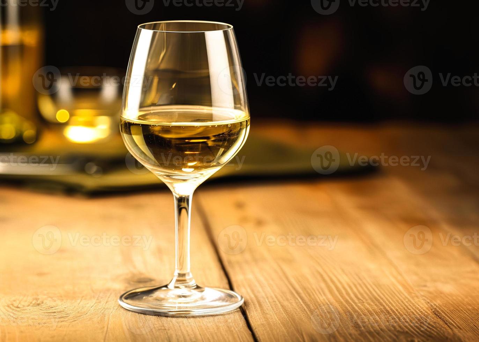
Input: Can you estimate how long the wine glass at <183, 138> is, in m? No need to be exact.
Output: I make the wine glass at <183, 138> about 0.18 m.
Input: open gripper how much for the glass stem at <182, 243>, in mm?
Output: The glass stem at <182, 243>: about 9 mm.
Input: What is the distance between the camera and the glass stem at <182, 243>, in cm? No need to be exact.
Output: That's 67 cm.
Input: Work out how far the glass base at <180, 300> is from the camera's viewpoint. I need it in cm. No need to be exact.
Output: It's roughly 66 cm from the lens.
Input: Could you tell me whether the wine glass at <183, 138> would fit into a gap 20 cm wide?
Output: yes
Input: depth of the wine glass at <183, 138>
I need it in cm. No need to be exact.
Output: Maybe 63 cm.
